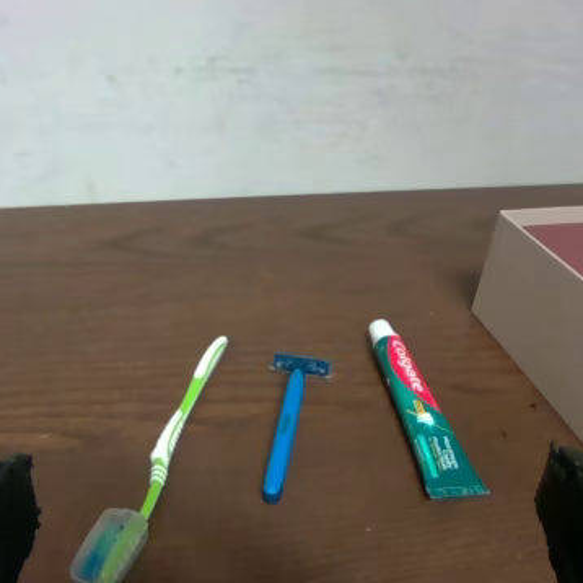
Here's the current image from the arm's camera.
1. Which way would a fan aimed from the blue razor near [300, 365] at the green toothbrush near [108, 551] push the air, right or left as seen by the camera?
left
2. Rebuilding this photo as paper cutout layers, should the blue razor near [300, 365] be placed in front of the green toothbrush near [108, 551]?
no
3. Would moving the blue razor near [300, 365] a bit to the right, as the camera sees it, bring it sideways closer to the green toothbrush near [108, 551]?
no
